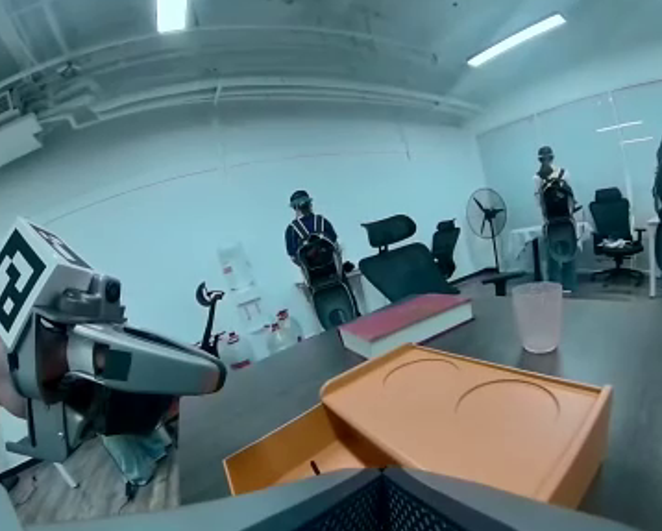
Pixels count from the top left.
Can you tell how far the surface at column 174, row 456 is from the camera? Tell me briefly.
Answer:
About 1.61 meters.
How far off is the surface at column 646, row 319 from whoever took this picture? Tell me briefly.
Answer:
Around 0.30 meters.
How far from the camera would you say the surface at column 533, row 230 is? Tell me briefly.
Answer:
Around 3.00 meters.
